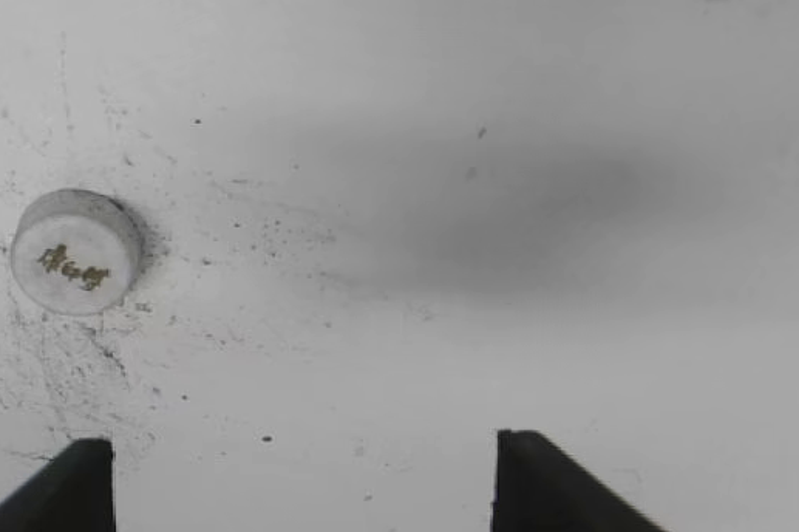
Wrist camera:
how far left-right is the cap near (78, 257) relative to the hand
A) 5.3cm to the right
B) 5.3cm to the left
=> B
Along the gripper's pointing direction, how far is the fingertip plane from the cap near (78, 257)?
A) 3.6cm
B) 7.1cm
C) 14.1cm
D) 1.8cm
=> B
